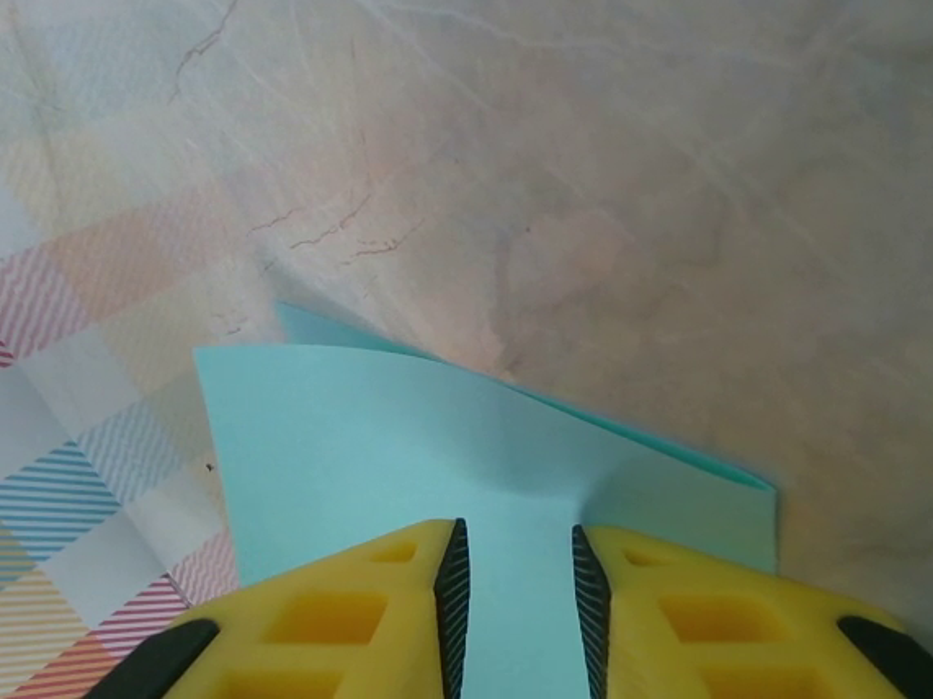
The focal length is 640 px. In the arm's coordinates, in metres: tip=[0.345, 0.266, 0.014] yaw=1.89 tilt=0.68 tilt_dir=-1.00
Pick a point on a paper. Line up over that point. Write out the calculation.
Paper: pixel (347, 445)
Spot straight below the gripper: (538, 536)
Offset right in the image: about -0.045 m
Offset up in the image: about -0.011 m, after correcting for the viewing angle (in raw pixels, the point is above the landing spot)
Image right, in the arm's axes = (cos(yaw), sin(yaw)) = (cos(1.89), sin(1.89)) = (-0.314, 0.949)
Image up, in the arm's axes = (-sin(yaw), cos(yaw)) = (-0.949, -0.314)
Move = offset right * image right + offset up * image up = -0.045 * (-0.314, 0.949) + (-0.011) * (-0.949, -0.314) = (0.025, -0.039) m
Goal = tip + move = (0.345, 0.266) + (0.025, -0.039) = (0.370, 0.227) m
Distance to move = sqrt(0.025^2 + (-0.039)^2) = 0.046 m
Already lined up (within 0.02 m)? 0.046 >= 0.02, so no
